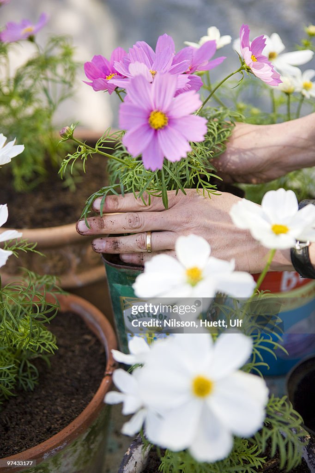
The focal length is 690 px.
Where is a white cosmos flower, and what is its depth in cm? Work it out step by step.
Position in the image: (202, 393)
Edges: (178, 334), (227, 455)
Apparent span = √((227 − 178)² + (455 − 334)²) = 131 px
True span ≈ 7.7 cm
Depth = focal length × true span ÷ apparent span = 690 × 7.7 ÷ 131 = 40.6 cm
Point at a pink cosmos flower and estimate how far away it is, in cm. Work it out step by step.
Position in the image: (160, 120)
Edges: (156, 74), (170, 160)
Apparent span = √((170 − 156)² + (160 − 74)²) = 87 px
True span ≈ 5.9 cm
Depth = focal length × true span ÷ apparent span = 690 × 5.9 ÷ 87 = 46.8 cm
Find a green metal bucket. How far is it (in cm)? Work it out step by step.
Position in the image: (120, 292)
Edges: (116, 255), (124, 352)
Apparent span = √((124 − 116)² + (352 − 255)²) = 97 px
True span ≈ 8.9 cm
Depth = focal length × true span ÷ apparent span = 690 × 8.9 ÷ 97 = 63.3 cm
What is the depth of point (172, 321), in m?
0.593
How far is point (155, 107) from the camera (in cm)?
47.0
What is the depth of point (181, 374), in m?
0.406
